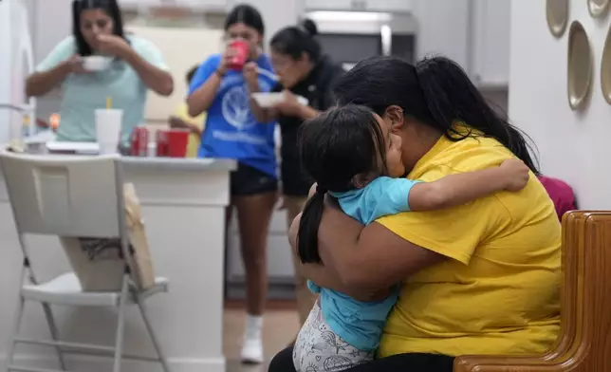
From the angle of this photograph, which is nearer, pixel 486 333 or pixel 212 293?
pixel 486 333

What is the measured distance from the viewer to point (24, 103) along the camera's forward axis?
3559mm

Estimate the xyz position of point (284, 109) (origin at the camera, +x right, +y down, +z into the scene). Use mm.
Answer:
(-76, -272, 3098)

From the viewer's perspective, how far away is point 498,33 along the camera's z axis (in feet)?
16.8

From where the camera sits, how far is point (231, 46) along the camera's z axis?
126 inches

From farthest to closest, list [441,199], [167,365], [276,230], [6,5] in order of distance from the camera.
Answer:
[276,230]
[6,5]
[167,365]
[441,199]

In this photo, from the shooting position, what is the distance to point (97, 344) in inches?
120

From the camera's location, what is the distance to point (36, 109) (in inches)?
212

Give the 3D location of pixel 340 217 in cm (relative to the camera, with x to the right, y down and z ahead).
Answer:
(6, 5, 142)

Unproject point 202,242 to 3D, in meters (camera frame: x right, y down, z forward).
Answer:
(-0.36, 0.20, 3.04)

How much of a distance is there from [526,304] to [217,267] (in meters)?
1.82

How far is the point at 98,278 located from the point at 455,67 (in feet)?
5.13

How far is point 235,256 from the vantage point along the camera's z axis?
5.08 metres

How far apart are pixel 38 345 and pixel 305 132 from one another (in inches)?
77.4

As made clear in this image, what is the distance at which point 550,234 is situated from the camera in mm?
1393

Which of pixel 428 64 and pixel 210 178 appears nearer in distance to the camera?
pixel 428 64

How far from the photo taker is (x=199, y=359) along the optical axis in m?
3.04

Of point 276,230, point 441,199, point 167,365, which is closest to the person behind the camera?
point 441,199

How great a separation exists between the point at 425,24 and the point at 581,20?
3175mm

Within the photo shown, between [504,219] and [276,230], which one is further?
[276,230]

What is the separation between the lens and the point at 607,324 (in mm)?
1291

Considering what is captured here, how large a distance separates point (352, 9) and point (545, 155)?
295 centimetres

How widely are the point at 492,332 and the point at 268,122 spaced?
78.3 inches
